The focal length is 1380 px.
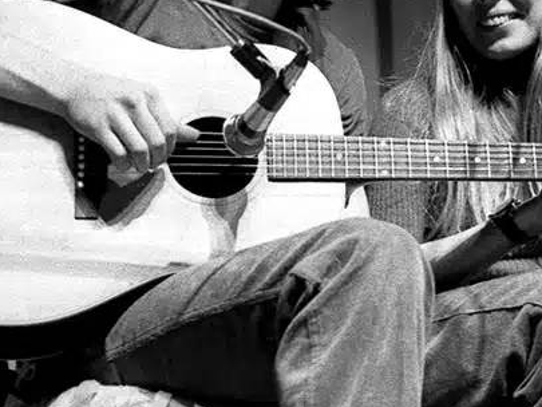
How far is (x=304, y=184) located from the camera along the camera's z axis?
1.81m

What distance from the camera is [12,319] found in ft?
5.15

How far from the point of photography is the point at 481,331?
1682 millimetres

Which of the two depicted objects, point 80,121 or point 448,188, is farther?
point 448,188

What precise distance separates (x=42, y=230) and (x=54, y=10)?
32 centimetres

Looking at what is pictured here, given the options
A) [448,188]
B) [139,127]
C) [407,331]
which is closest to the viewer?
[407,331]

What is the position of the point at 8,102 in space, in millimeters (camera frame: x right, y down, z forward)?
(-309, -120, 1670)

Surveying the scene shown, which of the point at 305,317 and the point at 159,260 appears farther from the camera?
the point at 159,260

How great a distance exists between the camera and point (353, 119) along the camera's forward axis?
208 cm

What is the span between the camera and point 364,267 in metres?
1.38

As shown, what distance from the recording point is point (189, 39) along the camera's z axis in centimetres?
184

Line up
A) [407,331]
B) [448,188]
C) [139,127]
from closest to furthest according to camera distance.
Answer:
1. [407,331]
2. [139,127]
3. [448,188]

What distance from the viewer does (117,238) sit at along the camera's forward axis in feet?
5.42

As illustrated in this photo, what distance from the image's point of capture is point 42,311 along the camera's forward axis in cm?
158

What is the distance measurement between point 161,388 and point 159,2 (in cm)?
59

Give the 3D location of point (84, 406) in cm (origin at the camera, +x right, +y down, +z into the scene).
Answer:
(-20, 21, 150)

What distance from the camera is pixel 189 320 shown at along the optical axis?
149 centimetres

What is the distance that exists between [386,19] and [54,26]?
4.36ft

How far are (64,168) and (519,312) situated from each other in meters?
0.57

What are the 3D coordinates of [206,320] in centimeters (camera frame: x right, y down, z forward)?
(-7, 12, 148)

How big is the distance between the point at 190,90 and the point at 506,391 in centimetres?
55

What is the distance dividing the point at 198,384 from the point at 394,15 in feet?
5.19

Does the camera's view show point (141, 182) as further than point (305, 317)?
Yes
